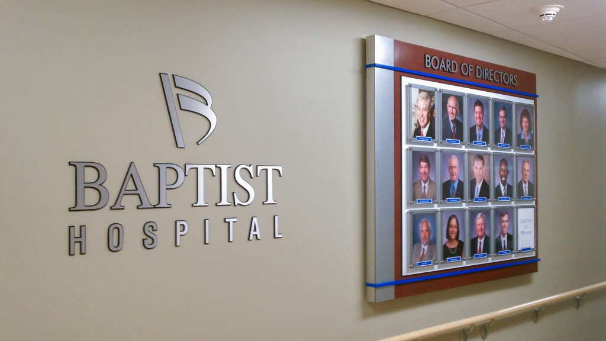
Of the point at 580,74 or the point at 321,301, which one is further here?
the point at 580,74

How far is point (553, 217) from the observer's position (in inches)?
213

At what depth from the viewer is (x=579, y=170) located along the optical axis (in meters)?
5.77

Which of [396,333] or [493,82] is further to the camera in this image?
[493,82]

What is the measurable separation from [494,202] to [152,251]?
3.00 m

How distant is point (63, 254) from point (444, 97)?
9.37 feet

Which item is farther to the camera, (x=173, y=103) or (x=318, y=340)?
(x=318, y=340)

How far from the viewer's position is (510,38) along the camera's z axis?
4.92 m

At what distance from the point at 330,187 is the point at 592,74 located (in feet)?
12.9

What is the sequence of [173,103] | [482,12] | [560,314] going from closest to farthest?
[173,103], [482,12], [560,314]

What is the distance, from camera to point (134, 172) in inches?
107

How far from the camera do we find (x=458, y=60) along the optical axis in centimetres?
438

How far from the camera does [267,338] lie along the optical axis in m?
3.24

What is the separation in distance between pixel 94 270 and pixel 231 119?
3.49 ft

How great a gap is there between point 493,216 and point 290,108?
2186mm

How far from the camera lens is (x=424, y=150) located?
4066 millimetres

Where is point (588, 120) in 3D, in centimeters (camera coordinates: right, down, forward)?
(295, -52, 592)

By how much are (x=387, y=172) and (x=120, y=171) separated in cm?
182

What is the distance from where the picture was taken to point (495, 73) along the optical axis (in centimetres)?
473

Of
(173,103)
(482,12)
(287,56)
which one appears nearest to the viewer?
(173,103)

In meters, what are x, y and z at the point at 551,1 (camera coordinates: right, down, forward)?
(1.69, -1.15, 3.88)

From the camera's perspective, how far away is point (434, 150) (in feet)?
13.6

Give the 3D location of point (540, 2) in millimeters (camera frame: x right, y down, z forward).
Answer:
(1621, -1144, 3902)
